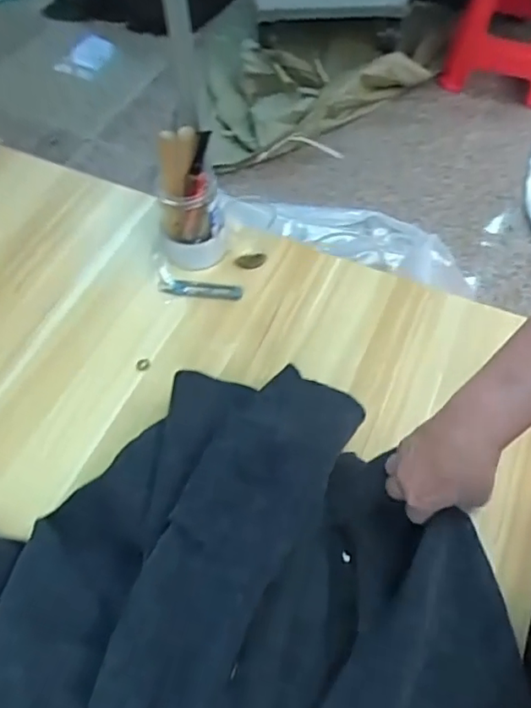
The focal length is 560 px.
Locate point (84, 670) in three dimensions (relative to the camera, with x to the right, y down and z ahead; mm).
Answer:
(-134, 234, 415)

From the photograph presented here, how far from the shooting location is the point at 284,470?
486mm

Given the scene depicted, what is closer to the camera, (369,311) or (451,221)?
(369,311)

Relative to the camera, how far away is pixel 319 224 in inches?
64.76

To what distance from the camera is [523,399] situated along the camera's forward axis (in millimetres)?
364

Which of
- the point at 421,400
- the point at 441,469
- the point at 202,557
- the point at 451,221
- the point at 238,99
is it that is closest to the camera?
the point at 441,469

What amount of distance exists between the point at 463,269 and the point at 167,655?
57.25 inches

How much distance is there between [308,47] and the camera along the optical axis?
1926mm

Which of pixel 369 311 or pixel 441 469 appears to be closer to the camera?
pixel 441 469

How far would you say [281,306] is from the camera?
0.699 metres

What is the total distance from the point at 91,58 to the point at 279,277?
1.907 metres

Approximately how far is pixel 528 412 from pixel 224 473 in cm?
25.6

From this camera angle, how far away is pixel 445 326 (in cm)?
65.7

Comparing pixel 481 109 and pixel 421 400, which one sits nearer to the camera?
pixel 421 400

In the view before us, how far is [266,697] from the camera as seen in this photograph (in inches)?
16.48

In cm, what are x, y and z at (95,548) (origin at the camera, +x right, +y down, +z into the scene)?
(-15.0, 17.2, 49.5)

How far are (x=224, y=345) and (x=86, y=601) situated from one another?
0.311 m

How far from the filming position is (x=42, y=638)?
42.0 centimetres

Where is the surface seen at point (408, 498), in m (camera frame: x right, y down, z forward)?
(0.110, 0.111, 0.429)

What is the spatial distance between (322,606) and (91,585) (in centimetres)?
19.5

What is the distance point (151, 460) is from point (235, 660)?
201 millimetres

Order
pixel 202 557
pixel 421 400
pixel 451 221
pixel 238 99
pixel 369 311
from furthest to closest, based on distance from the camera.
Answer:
1. pixel 238 99
2. pixel 451 221
3. pixel 369 311
4. pixel 421 400
5. pixel 202 557

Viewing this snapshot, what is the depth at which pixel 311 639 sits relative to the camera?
0.439m
